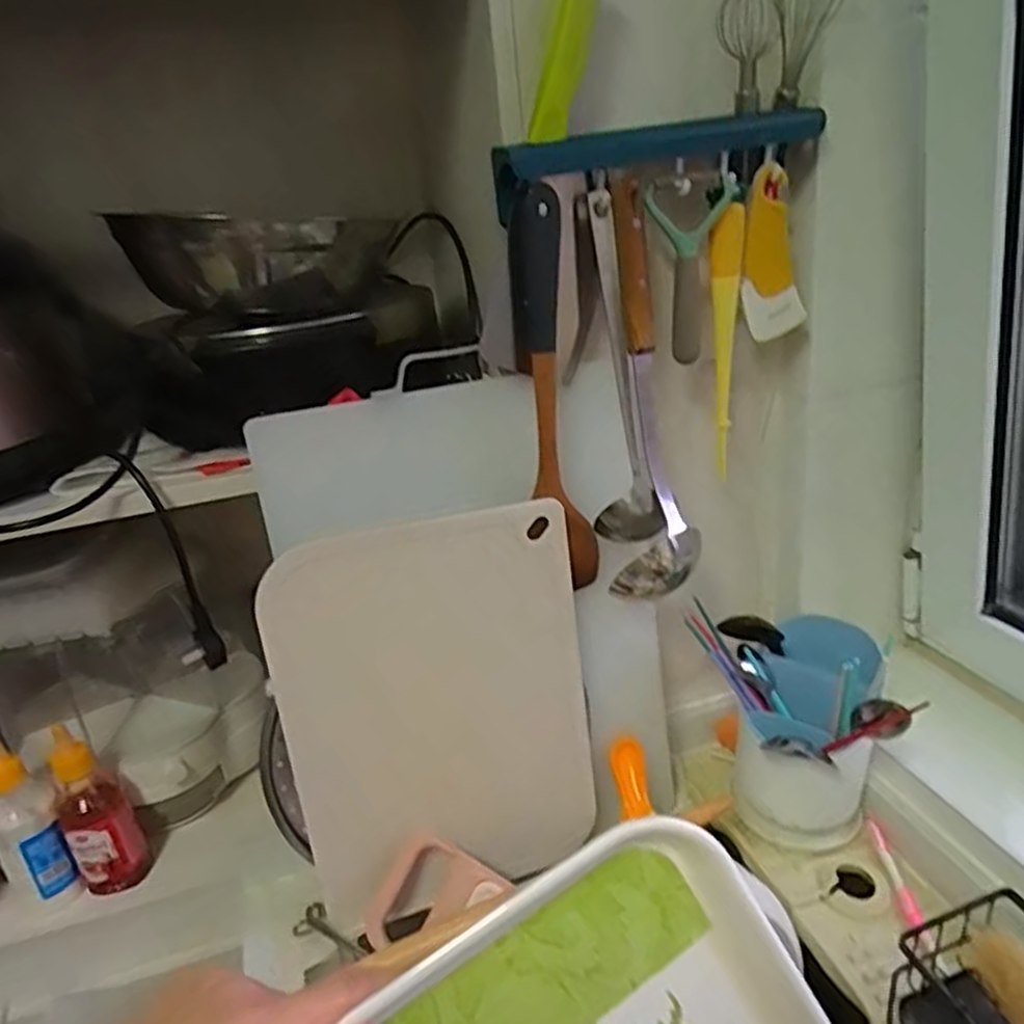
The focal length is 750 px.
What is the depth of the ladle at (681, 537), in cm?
59.5
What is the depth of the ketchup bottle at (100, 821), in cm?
69.1
